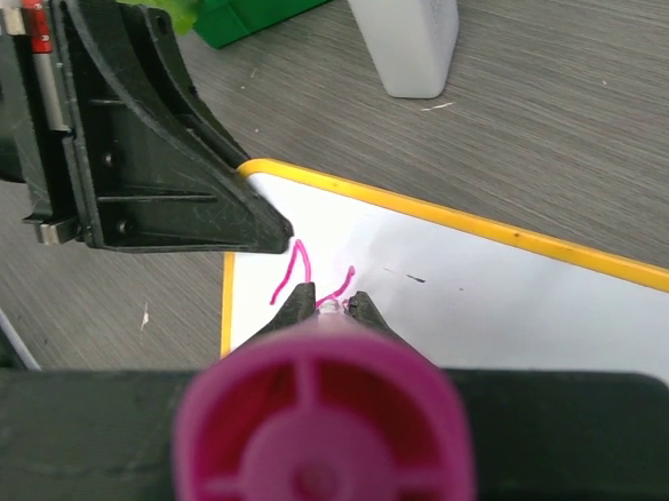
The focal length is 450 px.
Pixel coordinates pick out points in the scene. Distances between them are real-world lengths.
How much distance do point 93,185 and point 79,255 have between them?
0.963 ft

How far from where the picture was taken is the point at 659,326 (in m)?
0.13

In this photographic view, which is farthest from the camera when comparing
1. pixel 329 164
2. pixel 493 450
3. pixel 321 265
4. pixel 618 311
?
pixel 329 164

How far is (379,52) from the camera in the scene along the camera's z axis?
1.005 ft

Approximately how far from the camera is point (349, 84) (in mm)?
377

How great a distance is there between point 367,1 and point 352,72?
11.5 cm

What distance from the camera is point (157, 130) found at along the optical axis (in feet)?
0.58

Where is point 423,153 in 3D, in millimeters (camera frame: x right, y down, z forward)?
(66, -72, 331)

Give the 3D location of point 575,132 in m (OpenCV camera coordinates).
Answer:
(0.161, -0.079, 0.294)

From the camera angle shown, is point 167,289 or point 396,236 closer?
point 396,236

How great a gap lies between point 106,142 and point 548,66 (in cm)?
29.3

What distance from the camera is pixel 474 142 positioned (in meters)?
0.32

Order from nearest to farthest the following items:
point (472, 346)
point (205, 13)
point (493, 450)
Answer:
1. point (493, 450)
2. point (472, 346)
3. point (205, 13)

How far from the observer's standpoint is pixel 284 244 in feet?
0.63

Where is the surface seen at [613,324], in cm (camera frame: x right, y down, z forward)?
(8.3, 2.2, 13.0)

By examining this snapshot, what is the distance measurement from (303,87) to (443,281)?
0.29 metres

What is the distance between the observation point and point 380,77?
33.5cm

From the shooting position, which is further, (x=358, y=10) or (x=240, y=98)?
(x=240, y=98)

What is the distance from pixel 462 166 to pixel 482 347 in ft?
0.62

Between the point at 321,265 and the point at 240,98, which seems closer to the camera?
the point at 321,265

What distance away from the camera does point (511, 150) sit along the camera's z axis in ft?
1.01

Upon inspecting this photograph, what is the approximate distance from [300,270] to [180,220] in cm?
5.7

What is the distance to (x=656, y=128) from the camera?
0.905 feet
